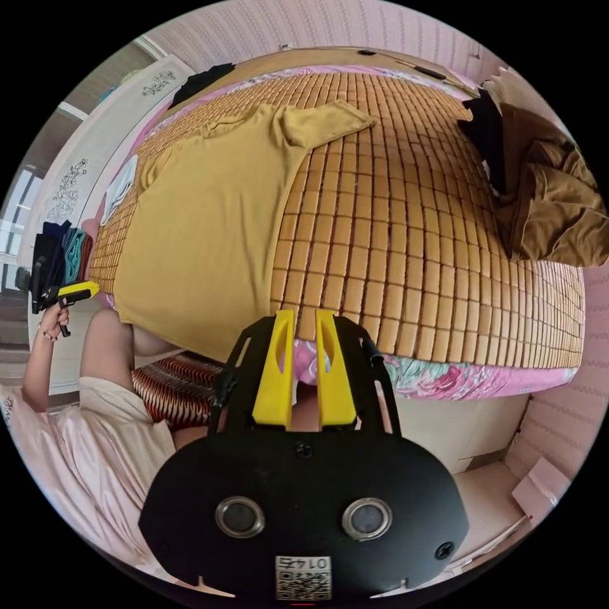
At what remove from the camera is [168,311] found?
262 mm

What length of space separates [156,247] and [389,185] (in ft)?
1.397

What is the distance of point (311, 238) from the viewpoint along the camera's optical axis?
22.0 cm

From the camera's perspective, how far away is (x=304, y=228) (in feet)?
0.726

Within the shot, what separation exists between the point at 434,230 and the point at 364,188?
0.114 m

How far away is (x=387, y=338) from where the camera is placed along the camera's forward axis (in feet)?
0.649

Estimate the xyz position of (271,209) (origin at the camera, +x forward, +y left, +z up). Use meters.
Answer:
(0.231, 0.049, 0.147)

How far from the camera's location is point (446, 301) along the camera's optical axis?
0.609ft

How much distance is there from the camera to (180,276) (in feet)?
0.846

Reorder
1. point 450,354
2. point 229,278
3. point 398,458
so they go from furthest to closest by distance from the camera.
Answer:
point 229,278 → point 450,354 → point 398,458

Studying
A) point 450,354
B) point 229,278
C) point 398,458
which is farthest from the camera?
point 229,278

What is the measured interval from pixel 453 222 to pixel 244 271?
311 mm

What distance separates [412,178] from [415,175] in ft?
0.035

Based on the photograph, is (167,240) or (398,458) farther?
(167,240)

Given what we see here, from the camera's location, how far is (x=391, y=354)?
199 mm

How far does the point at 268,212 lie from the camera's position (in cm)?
23.1

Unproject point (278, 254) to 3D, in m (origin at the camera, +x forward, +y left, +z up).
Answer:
(0.228, 0.037, 0.075)

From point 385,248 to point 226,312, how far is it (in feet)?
0.766

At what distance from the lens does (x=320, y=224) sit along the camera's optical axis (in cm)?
21.8

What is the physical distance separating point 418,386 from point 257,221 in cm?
32.7

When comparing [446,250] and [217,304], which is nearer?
[446,250]

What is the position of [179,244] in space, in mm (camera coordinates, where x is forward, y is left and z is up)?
(260, 228, 119)

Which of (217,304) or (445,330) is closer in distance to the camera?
(445,330)
